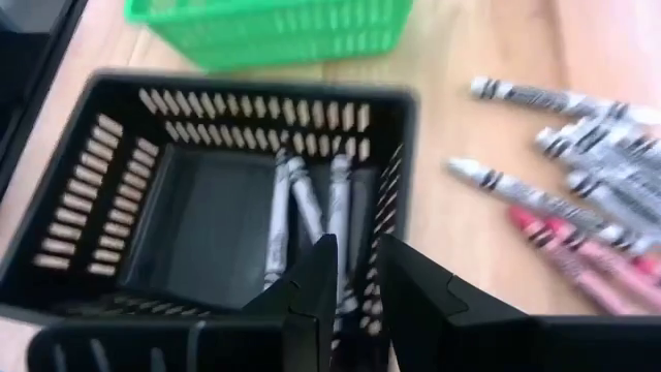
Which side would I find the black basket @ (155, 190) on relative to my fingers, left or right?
Left.
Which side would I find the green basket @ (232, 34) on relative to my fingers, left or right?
Left.
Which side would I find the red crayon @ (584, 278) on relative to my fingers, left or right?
Right.
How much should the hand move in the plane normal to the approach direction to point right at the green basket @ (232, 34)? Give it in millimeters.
Left: 62 mm, then up: 70 mm.
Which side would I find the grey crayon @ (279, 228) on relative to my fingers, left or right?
Left.
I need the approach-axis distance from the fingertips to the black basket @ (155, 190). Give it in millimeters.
About 81 mm.
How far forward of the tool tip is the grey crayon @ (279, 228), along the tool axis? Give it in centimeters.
About 4.4 cm.
